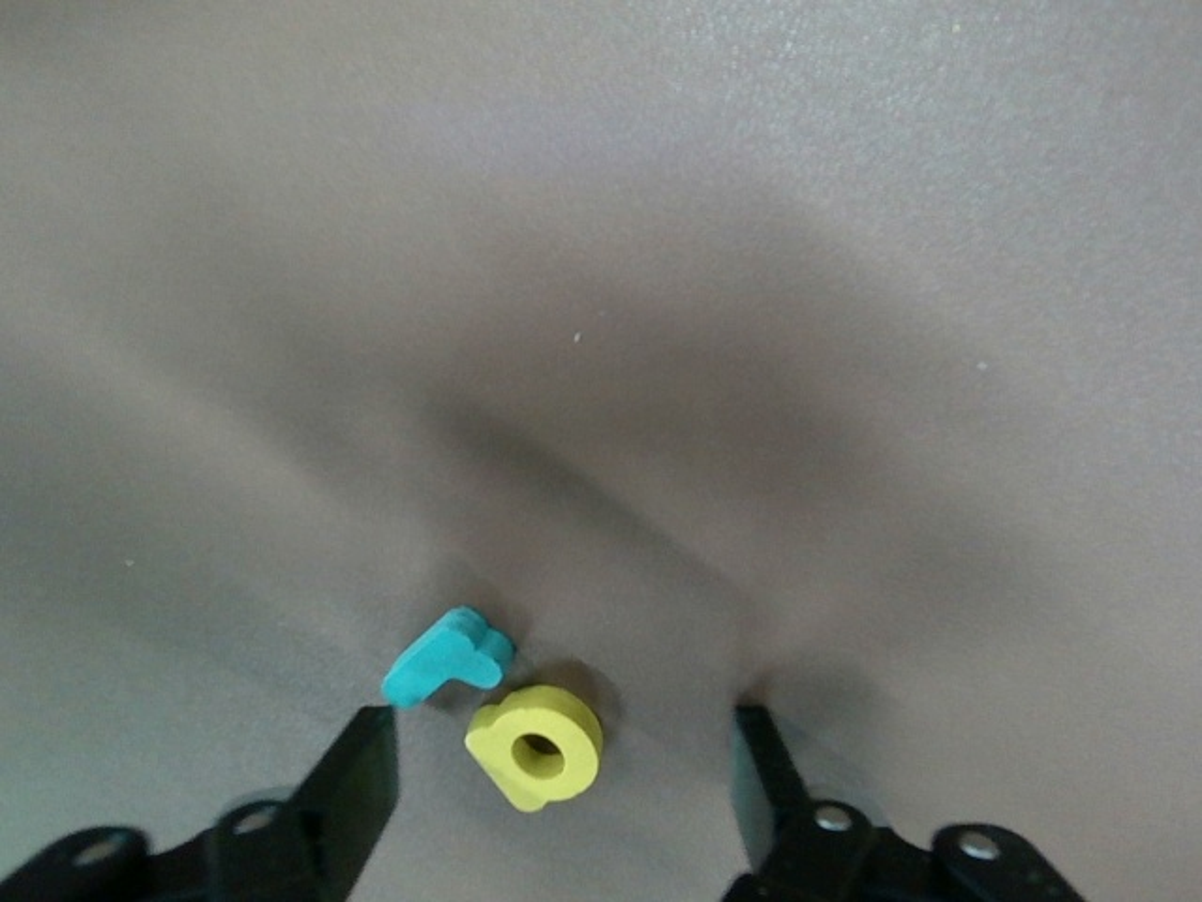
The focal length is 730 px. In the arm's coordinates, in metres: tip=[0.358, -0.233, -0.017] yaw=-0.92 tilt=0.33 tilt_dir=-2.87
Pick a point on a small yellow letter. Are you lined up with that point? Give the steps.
Small yellow letter: at (536, 743)
Spot straight below the gripper: (561, 734)
Gap right in the picture ≈ -0.003 m
Gap up in the picture ≈ 0.006 m
Picture right, in the arm's axes = (cos(yaw), sin(yaw)) = (cos(-0.92), sin(-0.92)) = (0.606, -0.796)
Picture up, in the arm's axes = (-sin(yaw), cos(yaw)) = (0.796, 0.606)
Move = gap right × picture right + gap up × picture up = -0.003 × (0.606, -0.796) + 0.006 × (0.796, 0.606) = (0.003, 0.006) m
New position = tip + move = (0.358, -0.233) + (0.003, 0.006) = (0.361, -0.227) m
Length of the move = √(0.003² + 0.006²) = 0.007 m
Lined up (within 0.02 m)? 0.007 < 0.02, so yes
